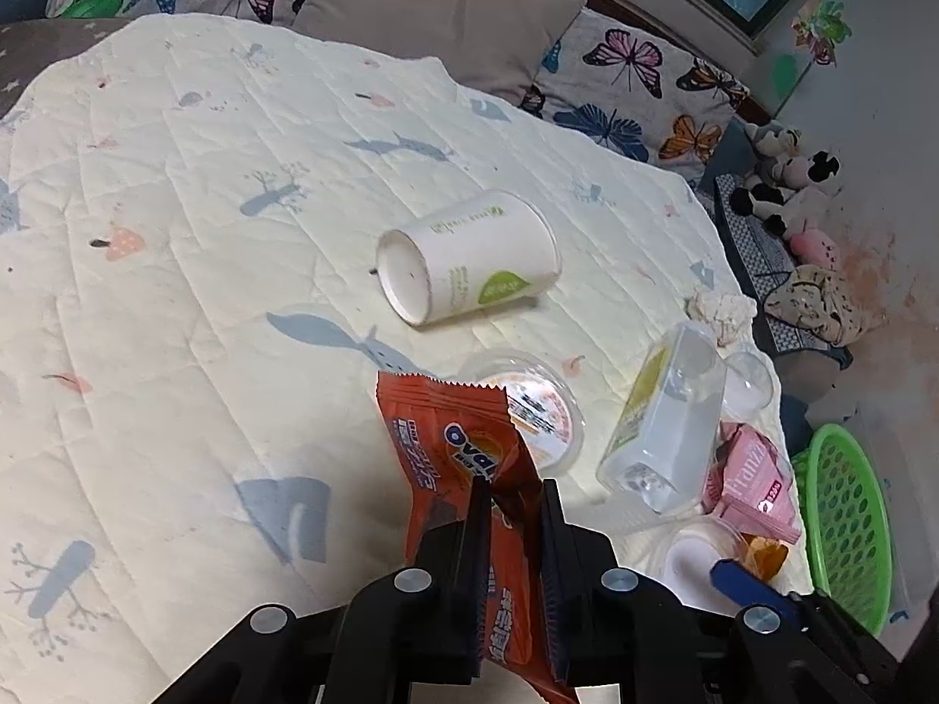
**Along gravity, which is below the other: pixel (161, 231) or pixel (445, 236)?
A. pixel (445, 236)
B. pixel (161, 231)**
B

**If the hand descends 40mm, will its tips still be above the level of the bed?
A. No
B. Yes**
B

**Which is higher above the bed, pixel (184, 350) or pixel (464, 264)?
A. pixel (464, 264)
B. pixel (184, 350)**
A

